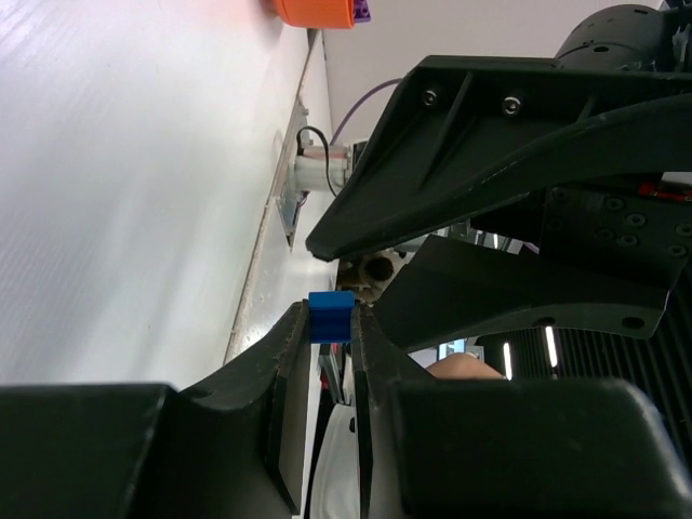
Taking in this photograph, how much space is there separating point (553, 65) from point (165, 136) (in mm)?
244

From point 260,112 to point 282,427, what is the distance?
45.5 centimetres

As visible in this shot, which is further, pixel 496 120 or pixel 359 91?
pixel 359 91

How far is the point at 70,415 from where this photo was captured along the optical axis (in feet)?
0.105

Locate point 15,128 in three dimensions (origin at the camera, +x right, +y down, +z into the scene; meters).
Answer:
(-0.137, -0.054, 0.172)

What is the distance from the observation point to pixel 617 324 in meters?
0.172

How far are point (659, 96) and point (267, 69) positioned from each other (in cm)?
45.6

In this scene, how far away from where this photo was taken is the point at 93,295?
22.3 cm

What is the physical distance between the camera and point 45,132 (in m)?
0.187

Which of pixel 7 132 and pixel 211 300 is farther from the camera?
pixel 211 300

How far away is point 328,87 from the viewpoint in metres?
0.852

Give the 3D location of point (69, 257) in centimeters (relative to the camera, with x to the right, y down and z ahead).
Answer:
(-13.7, -0.1, 20.5)

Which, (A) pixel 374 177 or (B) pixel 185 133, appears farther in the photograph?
(B) pixel 185 133

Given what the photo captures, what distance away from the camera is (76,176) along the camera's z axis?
8.12 inches

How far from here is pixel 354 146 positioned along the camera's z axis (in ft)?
1.990

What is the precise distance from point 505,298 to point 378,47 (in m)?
0.725

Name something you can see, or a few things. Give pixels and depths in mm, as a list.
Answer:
- blue brick (330, 316): 141 mm

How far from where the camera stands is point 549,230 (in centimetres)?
17.6
